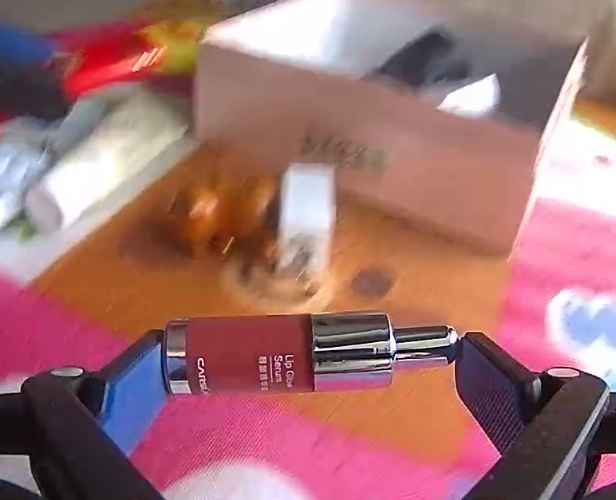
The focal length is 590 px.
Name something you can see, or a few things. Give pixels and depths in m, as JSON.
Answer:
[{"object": "lip serum bottle", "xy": [297, 352], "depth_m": 0.131}, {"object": "pink box", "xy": [384, 132], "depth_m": 0.286}]

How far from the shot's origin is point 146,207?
0.300 meters

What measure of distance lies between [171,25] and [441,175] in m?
0.348

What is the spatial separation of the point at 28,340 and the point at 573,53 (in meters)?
0.388

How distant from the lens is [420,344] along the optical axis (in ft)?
0.450

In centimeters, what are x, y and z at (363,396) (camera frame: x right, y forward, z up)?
(2.0, 21.7, -5.5)

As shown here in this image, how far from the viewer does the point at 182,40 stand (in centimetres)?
49.0

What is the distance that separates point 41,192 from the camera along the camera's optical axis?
0.865 feet

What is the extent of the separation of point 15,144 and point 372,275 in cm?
20.9

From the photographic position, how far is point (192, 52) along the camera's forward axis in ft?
1.538

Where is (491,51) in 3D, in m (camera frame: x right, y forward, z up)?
(0.139, 0.416, 0.148)

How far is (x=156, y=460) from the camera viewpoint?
18.9cm

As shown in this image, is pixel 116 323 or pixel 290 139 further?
pixel 290 139

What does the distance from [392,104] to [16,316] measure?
0.197m

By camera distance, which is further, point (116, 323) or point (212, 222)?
point (212, 222)

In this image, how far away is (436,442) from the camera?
0.661 ft

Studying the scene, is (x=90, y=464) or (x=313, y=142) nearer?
(x=90, y=464)

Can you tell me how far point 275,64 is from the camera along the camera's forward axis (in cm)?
29.8
